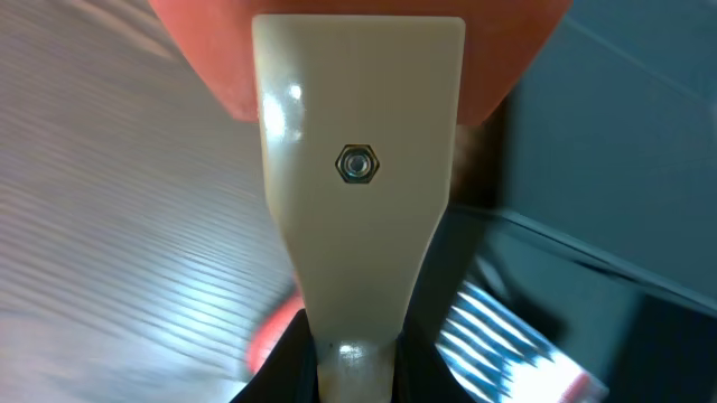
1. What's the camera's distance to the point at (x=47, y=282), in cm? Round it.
22 centimetres.
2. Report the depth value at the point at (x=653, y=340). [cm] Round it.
28 centimetres.
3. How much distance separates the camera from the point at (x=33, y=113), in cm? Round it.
21 centimetres.
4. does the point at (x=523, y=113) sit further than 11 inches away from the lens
No.
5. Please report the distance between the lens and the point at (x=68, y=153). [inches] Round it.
9 inches.
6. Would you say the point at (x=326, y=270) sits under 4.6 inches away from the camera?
Yes.
